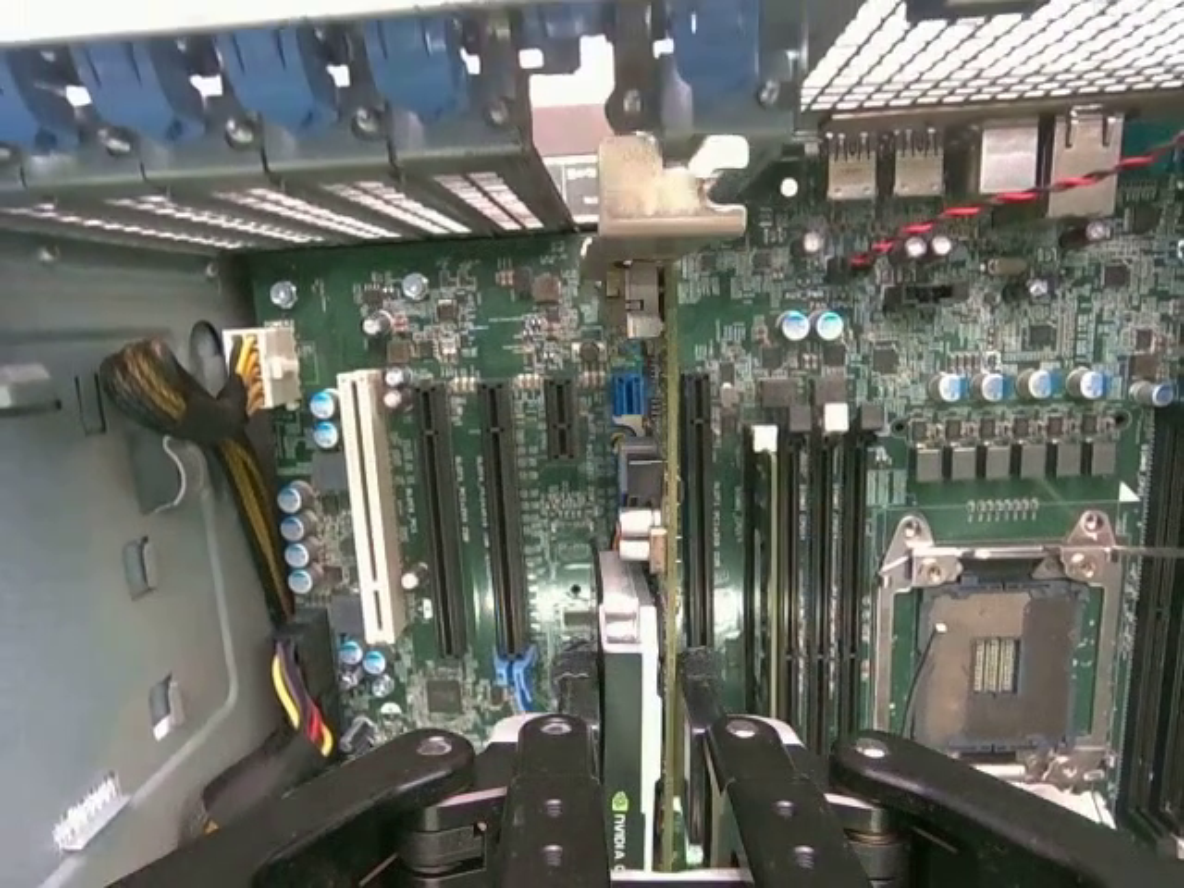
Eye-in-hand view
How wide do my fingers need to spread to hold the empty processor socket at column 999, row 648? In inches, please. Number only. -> 1.9
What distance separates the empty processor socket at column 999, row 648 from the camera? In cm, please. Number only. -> 23.4
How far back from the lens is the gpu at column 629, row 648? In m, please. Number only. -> 0.139
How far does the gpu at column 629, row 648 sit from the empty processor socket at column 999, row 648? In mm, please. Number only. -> 159
